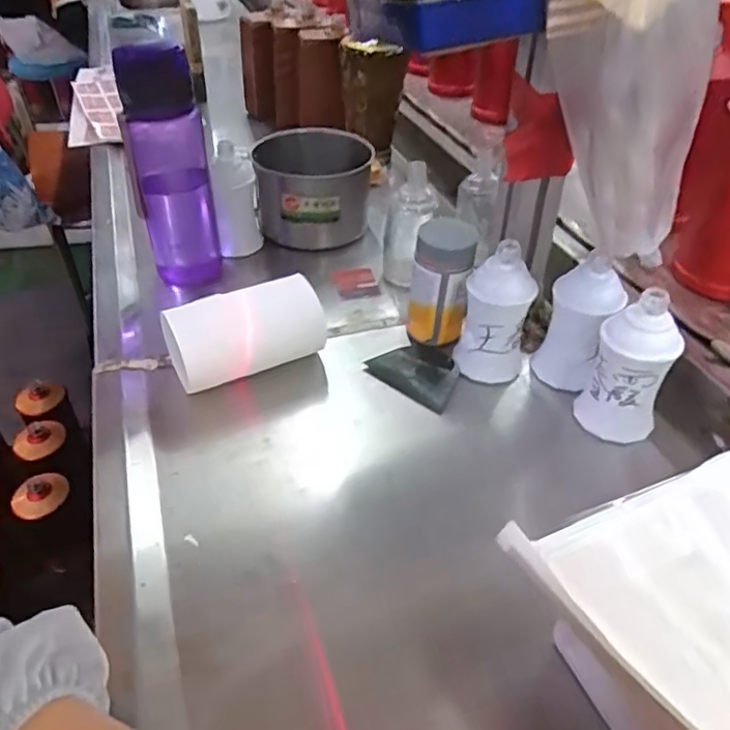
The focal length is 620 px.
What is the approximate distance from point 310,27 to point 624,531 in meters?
0.85

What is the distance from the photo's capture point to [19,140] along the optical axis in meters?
1.60

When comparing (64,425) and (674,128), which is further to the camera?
(64,425)

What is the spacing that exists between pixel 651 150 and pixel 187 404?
391 millimetres

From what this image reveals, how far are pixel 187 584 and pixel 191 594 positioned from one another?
0.01 meters

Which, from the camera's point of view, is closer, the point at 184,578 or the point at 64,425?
the point at 184,578

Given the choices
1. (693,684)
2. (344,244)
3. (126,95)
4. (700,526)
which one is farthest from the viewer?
(344,244)

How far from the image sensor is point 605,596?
32.8cm

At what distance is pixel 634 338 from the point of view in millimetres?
459

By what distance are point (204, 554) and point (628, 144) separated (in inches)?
17.86

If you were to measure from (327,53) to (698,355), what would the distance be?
0.65 meters

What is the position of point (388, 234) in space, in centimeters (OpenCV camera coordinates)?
(2.5, -13.9, 66.8)

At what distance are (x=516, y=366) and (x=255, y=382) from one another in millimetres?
228

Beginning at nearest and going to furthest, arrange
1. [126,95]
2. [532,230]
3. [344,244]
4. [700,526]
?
[700,526], [126,95], [532,230], [344,244]

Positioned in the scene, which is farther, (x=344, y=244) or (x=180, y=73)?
(x=344, y=244)

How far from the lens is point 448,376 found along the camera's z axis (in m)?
0.54

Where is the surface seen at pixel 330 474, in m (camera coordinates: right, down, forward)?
(-0.030, 0.096, 0.546)

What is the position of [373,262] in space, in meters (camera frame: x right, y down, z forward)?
(0.008, -0.113, 0.693)

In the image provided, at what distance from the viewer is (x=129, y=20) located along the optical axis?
164.5 cm

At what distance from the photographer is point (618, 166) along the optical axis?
406 millimetres

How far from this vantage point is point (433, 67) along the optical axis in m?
1.06

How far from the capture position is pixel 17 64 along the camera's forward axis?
84.82 inches

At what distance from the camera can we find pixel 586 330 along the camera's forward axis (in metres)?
0.52
